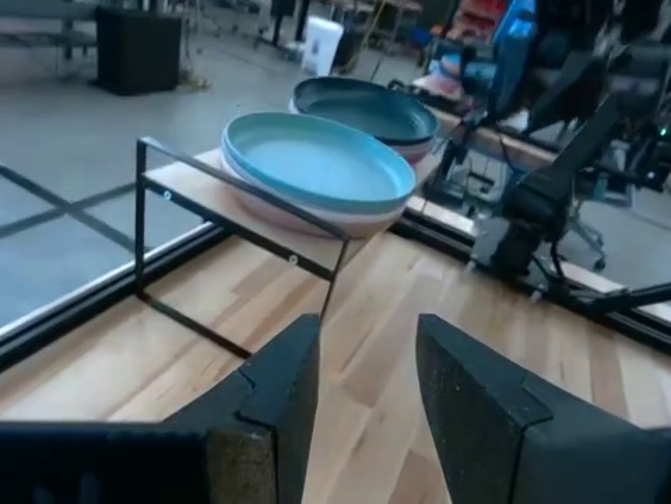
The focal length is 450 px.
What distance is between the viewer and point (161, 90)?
3.66 meters

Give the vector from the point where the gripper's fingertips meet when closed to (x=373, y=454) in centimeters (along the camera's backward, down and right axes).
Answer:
(-28.7, 15.8, 2.4)

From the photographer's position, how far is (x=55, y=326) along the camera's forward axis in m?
0.40

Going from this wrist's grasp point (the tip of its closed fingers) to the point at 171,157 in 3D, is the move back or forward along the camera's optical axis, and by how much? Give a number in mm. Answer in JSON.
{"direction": "forward", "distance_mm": 265}

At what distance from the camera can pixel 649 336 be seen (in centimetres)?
68.3

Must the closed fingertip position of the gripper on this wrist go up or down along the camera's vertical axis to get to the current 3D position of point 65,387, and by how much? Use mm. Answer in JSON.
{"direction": "down", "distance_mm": 92}

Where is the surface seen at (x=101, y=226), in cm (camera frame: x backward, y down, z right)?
(-202.0, -11.6, -105.3)

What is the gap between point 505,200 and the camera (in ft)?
2.27

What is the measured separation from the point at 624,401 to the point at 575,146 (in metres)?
0.36

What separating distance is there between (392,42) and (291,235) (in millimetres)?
4622

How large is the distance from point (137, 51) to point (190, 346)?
138.99 inches

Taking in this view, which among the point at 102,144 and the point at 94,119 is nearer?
the point at 102,144

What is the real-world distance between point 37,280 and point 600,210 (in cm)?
383.7

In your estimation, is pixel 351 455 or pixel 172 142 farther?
pixel 172 142

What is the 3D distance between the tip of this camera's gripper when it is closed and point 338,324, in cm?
43.1

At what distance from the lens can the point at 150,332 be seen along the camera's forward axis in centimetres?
44.5

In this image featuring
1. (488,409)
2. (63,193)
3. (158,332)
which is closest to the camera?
(488,409)

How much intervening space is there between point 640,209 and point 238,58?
4.47m

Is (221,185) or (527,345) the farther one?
(527,345)

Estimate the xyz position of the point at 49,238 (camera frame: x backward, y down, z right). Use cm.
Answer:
(-184.7, -5.5, -118.0)

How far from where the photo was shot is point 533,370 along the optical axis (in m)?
0.56

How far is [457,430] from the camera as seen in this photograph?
3.15 inches

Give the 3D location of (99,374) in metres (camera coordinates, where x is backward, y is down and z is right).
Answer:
(-0.390, 0.107, -0.205)

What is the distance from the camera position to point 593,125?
0.66 metres

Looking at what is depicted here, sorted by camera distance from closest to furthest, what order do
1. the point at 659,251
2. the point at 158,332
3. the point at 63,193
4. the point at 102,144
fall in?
1. the point at 158,332
2. the point at 63,193
3. the point at 102,144
4. the point at 659,251

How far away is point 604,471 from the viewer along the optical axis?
4.5 centimetres

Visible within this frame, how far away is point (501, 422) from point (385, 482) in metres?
0.36
